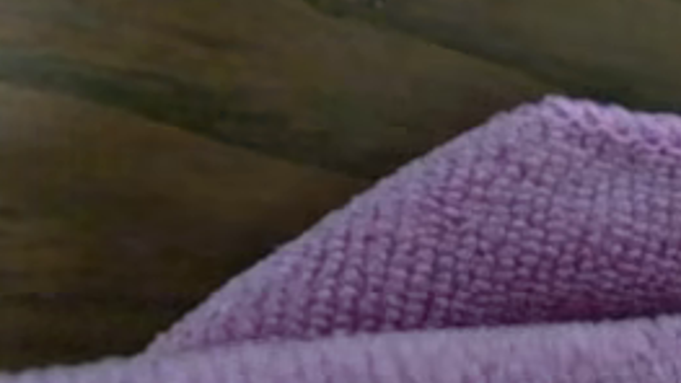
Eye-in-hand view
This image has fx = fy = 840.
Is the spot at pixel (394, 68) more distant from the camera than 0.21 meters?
no
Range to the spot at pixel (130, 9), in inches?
3.1 inches
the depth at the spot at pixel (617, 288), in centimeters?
8.7 centimeters
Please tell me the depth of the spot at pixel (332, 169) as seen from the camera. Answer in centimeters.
8.6 centimeters
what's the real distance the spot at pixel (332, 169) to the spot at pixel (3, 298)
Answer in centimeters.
3.2 centimeters
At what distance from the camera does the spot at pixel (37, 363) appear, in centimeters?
8.2 centimeters
